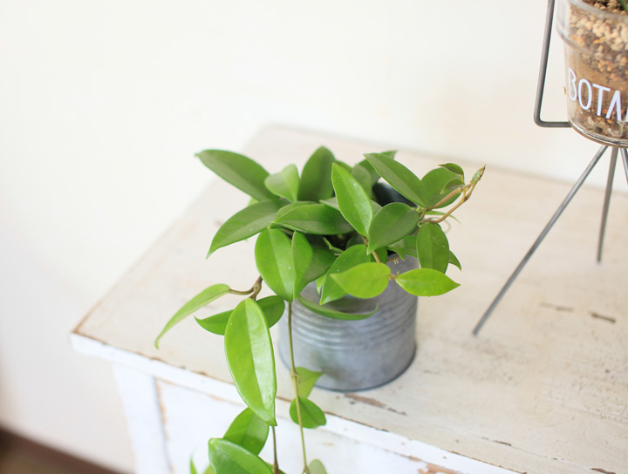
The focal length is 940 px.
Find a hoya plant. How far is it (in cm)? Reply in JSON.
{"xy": [320, 252], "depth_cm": 62.5}
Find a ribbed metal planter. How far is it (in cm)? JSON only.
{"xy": [356, 339], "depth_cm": 67.1}
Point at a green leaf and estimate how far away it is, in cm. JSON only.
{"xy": [252, 359], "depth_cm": 59.5}
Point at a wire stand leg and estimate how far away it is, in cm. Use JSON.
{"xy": [542, 236], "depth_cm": 71.5}
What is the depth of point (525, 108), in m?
0.922
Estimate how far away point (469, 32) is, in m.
0.893
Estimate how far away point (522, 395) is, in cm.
71.8
